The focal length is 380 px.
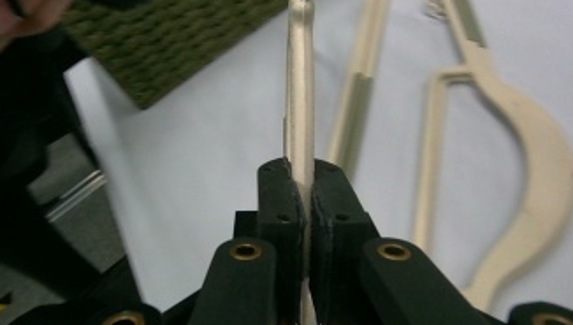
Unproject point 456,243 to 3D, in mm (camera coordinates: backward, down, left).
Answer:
(-200, 42, -87)

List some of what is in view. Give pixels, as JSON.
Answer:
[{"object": "wire hook", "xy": [297, 88]}]

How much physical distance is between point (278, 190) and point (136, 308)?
4.6 centimetres

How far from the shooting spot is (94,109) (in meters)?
0.40

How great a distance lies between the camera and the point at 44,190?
4.395 ft

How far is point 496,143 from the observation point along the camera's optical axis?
0.740 ft

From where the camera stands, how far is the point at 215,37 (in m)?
0.36

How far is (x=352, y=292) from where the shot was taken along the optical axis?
0.08 metres

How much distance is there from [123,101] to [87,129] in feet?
0.16

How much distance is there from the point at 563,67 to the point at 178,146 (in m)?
0.27

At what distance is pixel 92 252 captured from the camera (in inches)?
44.68

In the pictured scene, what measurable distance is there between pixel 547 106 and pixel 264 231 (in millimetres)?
220

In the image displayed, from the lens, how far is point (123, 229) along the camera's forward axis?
0.28 meters

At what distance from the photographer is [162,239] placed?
0.27m

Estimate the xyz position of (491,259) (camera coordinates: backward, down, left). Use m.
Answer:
(-0.188, 0.047, -0.098)

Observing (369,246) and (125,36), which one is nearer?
(369,246)

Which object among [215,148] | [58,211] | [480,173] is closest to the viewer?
[480,173]

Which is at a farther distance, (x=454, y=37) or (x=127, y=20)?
(x=127, y=20)
